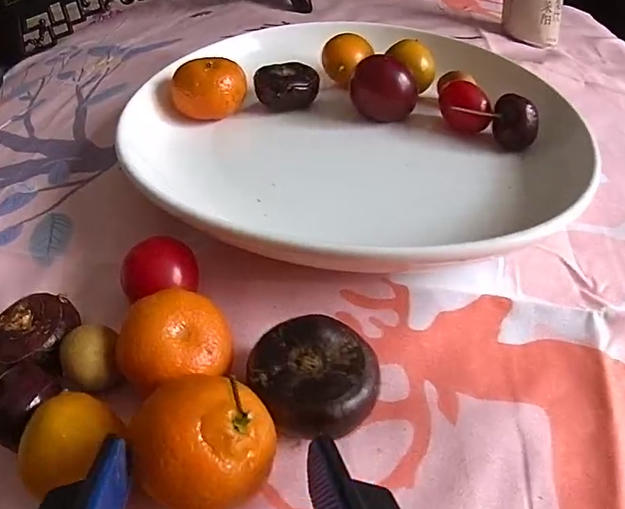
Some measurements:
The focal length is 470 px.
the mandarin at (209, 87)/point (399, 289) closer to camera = point (399, 289)
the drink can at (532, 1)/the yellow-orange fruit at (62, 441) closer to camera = the yellow-orange fruit
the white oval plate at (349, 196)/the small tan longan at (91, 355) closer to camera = the small tan longan
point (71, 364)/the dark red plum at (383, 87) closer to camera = point (71, 364)
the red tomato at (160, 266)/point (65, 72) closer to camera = the red tomato at (160, 266)
